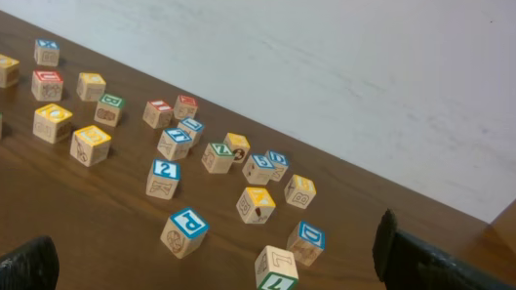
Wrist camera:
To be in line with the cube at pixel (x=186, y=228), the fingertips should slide 0.025 meters left.
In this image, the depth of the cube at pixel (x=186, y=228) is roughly 0.289 meters.
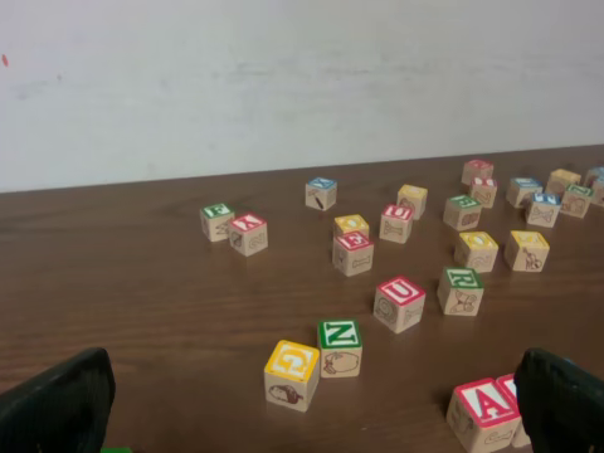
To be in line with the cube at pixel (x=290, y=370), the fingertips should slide 0.013 meters left.
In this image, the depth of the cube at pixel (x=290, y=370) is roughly 0.266 meters.
